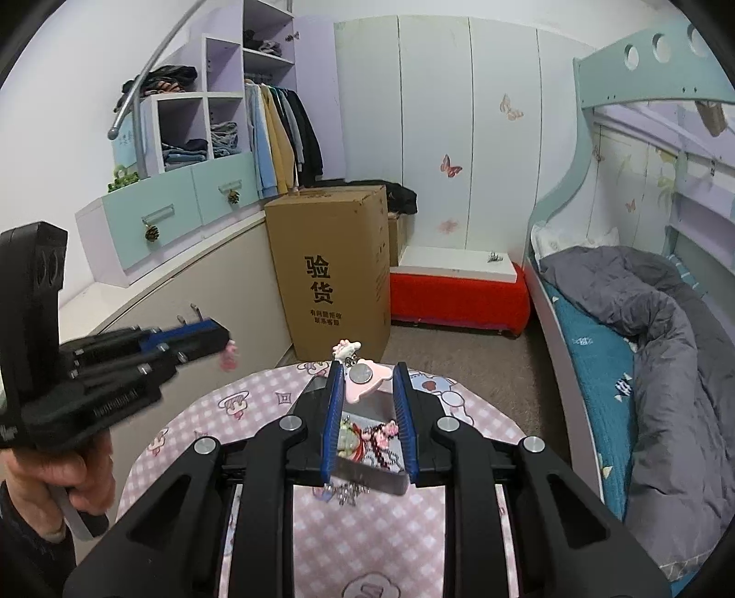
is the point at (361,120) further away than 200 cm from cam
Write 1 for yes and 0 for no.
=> 0
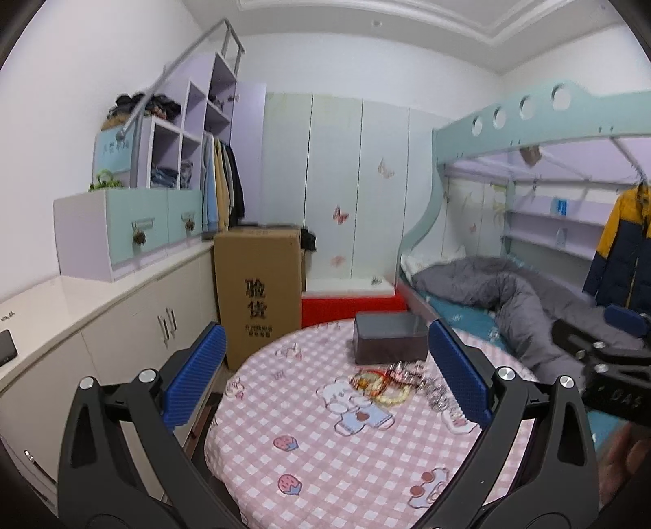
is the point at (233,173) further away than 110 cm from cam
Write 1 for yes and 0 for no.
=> 1
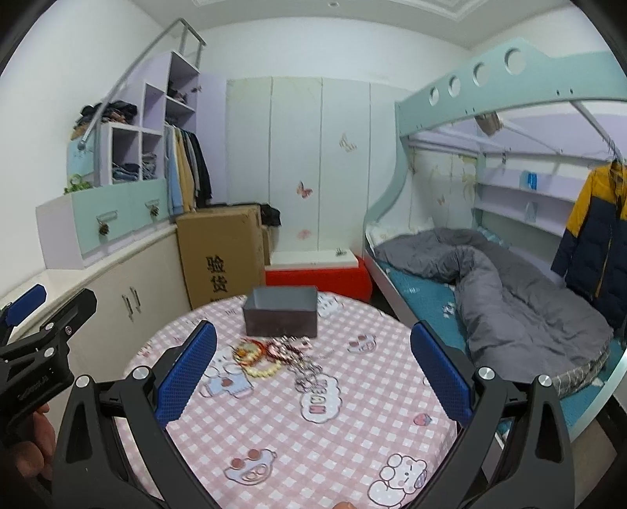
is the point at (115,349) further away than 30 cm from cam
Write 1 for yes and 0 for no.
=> 1
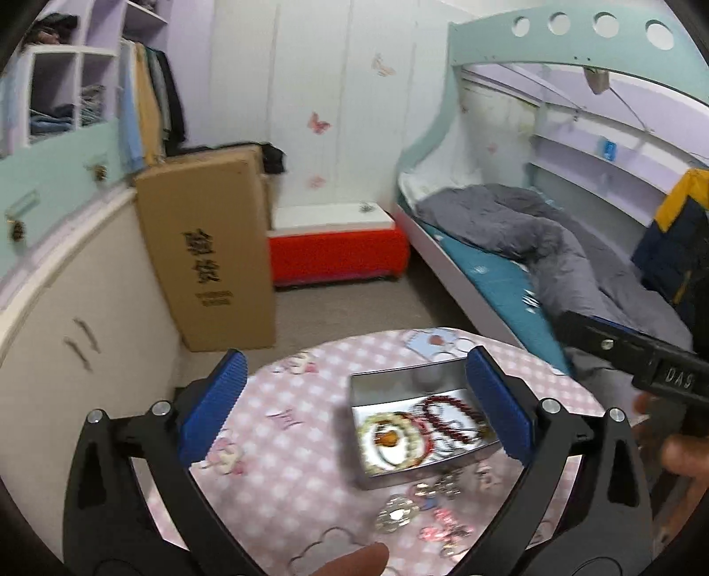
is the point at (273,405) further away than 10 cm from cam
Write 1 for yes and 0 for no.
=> 1
